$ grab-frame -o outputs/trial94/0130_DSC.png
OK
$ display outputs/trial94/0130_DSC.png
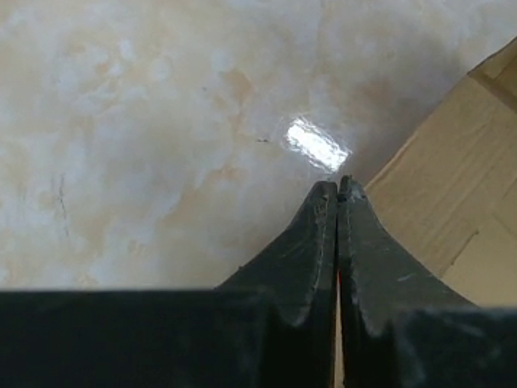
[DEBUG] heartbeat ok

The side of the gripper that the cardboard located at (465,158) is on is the right.
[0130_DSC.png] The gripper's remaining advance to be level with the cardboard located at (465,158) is 7.0 cm.
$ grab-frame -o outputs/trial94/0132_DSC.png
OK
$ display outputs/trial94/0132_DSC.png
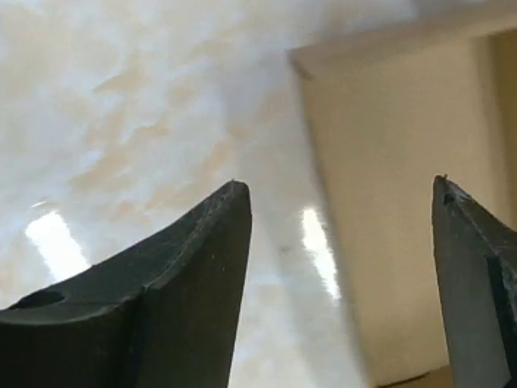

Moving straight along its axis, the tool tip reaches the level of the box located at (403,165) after 8.2 cm.
